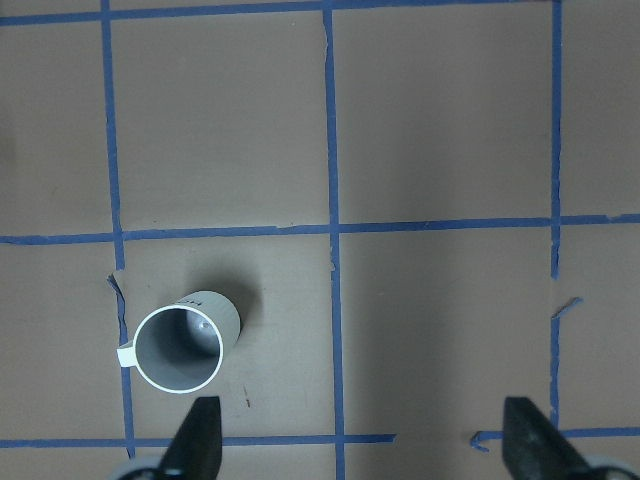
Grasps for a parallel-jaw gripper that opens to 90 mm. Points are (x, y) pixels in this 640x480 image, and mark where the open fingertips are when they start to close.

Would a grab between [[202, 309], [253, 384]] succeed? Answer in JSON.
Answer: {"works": false, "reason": "finger_hits_object"}

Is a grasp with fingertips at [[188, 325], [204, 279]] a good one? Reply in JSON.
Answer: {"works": true}

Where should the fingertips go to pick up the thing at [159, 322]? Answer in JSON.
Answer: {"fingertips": [[158, 300], [234, 356]]}

